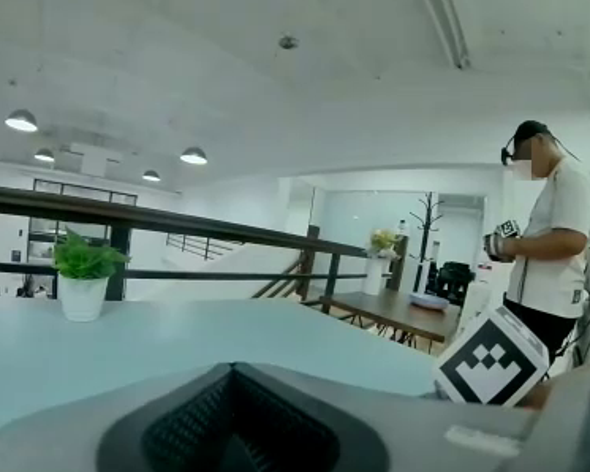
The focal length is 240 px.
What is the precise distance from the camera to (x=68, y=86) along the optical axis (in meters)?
2.790

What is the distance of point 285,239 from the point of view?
4.098 feet

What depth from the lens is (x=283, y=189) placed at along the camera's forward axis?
15.347ft

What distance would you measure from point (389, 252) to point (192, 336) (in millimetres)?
1342

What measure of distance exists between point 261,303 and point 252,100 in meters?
4.558

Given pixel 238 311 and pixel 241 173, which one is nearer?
pixel 238 311

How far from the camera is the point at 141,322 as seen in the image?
1.437ft

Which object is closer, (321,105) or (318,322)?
(318,322)

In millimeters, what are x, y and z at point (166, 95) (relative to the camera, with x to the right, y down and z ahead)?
(-2323, -2796, 3822)

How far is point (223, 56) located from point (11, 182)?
6171 mm

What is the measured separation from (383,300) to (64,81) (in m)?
5.744

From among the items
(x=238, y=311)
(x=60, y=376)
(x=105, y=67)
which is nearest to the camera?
(x=60, y=376)

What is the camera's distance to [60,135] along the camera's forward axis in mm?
3981

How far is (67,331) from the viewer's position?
28.8 centimetres

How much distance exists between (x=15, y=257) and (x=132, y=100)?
5.148 meters

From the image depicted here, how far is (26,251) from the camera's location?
3.750 meters

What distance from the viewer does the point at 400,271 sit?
2.954m

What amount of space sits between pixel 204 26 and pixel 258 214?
11.317 ft

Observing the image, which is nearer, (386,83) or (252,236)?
(252,236)

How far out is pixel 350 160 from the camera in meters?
3.588

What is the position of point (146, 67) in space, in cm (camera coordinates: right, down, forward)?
(-227.2, -289.4, 300.0)

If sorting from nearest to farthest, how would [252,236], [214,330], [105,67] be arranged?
[214,330] < [252,236] < [105,67]

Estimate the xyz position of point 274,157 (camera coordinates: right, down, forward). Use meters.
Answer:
(-0.355, -1.504, 4.508)
